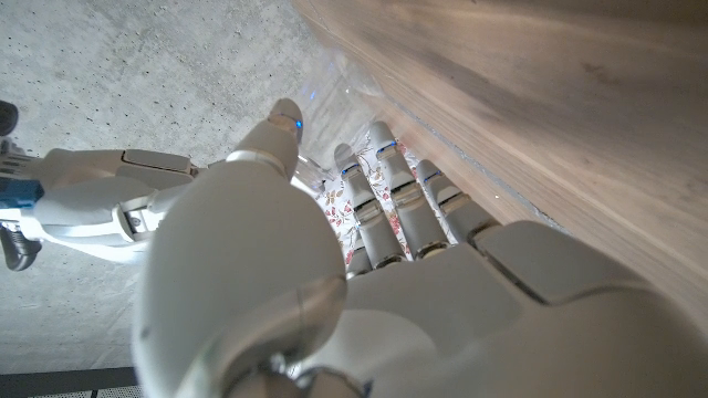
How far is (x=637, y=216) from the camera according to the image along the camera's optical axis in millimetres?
122

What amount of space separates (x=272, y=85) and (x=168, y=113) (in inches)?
10.49

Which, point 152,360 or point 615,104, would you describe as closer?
point 152,360

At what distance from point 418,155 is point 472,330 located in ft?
1.82

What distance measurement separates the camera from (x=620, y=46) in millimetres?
77

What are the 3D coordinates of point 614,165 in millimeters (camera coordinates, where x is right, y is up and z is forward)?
(121, 17, 112)

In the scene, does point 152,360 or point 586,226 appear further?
point 586,226

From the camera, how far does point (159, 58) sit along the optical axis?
551 mm

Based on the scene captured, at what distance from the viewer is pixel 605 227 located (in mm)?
151

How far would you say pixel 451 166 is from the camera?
37.7 cm

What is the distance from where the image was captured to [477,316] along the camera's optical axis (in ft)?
0.20

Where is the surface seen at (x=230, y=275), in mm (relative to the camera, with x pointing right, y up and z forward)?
(-24, -13, 49)

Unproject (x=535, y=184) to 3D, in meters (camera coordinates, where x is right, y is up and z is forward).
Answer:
(0.144, 0.015, 0.189)

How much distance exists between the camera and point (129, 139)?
621mm

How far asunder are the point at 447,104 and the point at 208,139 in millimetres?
684

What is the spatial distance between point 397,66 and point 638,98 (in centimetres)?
21.7

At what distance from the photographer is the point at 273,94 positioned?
2.278ft

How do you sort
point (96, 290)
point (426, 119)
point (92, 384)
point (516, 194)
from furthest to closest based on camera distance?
point (92, 384)
point (96, 290)
point (426, 119)
point (516, 194)

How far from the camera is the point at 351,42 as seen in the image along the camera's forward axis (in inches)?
14.16

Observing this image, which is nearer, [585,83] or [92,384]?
[585,83]

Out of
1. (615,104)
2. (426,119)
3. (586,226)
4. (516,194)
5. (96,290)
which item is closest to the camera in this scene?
(615,104)

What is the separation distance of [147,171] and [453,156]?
33.2 cm

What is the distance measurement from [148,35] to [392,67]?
0.56 meters
